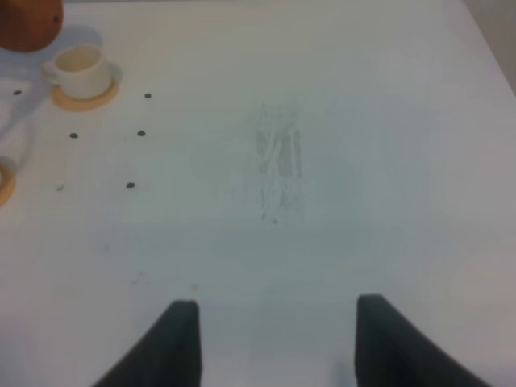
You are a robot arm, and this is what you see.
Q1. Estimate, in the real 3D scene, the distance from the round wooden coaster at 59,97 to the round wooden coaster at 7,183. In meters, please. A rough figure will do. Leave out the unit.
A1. 0.12

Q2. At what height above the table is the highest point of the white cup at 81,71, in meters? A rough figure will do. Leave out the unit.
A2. 0.04

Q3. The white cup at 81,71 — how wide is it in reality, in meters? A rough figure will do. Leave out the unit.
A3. 0.06

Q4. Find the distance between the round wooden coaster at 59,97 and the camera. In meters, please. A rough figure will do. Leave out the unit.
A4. 0.54

